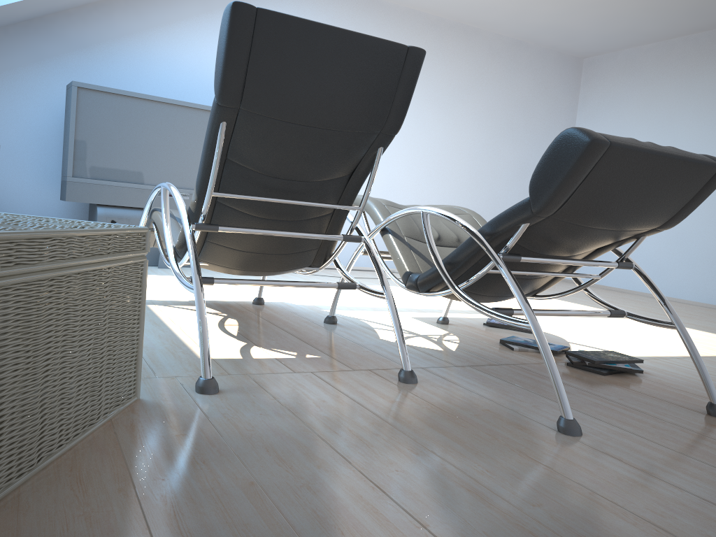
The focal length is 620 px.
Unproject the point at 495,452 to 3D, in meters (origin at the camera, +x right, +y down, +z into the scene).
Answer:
(0.37, 0.50, 1.68)

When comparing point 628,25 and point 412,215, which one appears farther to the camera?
point 628,25

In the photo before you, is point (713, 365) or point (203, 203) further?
point (713, 365)

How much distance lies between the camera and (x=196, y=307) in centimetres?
208

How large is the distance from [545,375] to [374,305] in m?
1.75

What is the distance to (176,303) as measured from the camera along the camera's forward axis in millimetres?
3570

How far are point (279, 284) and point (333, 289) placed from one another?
7.98 ft

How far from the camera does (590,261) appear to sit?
2.48 metres

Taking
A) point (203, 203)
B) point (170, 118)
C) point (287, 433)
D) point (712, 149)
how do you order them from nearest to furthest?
point (287, 433) → point (203, 203) → point (170, 118) → point (712, 149)

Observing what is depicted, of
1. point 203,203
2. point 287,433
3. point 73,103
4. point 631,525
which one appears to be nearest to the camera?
point 631,525

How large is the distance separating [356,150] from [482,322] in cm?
192

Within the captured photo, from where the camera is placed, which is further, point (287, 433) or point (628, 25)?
point (628, 25)

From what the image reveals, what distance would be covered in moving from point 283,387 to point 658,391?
156 cm

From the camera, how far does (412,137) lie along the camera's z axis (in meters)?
7.06

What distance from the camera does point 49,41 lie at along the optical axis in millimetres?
5267

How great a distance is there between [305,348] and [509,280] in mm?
997

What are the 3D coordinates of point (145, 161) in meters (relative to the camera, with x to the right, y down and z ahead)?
(-1.81, -0.91, 5.28)

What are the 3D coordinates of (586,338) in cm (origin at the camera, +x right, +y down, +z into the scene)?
(138, 42, 374)

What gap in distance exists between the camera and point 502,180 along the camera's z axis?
7.75 metres

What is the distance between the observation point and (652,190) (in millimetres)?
2177

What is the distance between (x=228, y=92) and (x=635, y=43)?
6754mm

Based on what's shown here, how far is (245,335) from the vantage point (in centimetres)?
289

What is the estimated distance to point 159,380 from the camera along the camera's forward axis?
6.70 feet
